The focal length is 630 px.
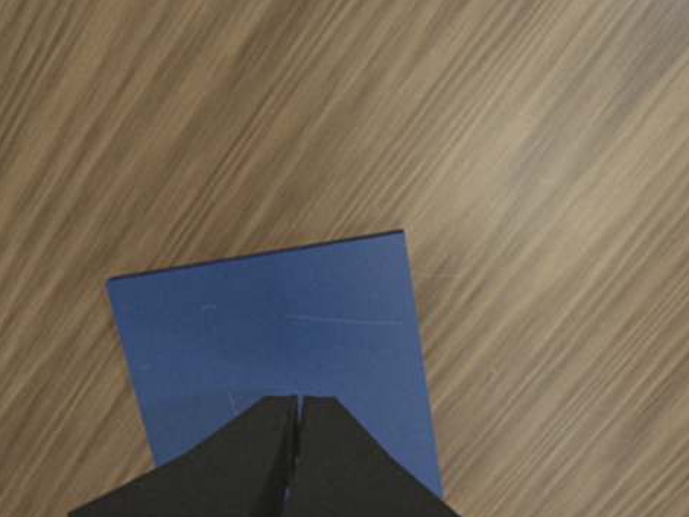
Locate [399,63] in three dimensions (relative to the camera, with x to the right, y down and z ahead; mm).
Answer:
(13, -46, 148)

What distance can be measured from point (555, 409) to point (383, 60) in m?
0.103

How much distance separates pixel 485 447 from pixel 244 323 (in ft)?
0.245

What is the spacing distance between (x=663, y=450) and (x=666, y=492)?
14mm

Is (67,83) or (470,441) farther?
(470,441)

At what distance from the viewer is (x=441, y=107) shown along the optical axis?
0.150 m

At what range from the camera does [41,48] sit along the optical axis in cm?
14.6

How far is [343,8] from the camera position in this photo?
14.5 centimetres

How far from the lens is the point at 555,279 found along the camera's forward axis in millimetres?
162

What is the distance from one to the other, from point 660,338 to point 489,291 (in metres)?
0.048

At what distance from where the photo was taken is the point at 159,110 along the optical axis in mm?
150

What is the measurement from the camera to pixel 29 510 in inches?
6.99

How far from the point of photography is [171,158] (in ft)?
0.502

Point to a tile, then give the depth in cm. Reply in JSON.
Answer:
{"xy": [281, 343], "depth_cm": 16.0}

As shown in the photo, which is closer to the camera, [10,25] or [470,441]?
[10,25]

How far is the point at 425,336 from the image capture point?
165mm

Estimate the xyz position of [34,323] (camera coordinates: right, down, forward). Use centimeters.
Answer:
(-8.1, 1.7, 16.3)
